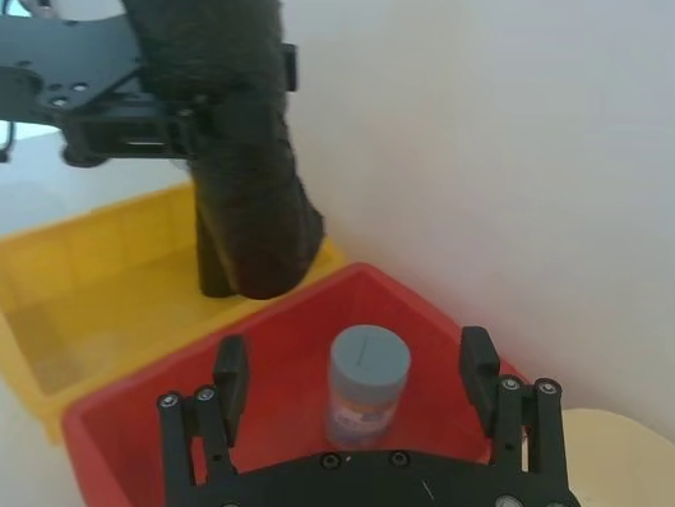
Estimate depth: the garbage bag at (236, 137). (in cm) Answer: Looks like 18.6 centimeters.
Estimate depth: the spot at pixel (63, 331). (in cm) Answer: Looks like 39.9 centimeters.
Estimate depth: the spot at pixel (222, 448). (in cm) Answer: Looks like 13.0 centimeters.
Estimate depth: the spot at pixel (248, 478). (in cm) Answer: Looks like 11.2 centimeters.
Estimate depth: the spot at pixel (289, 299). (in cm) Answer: Looks like 36.4 centimeters.
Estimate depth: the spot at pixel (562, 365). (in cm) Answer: Looks like 34.1 centimeters.
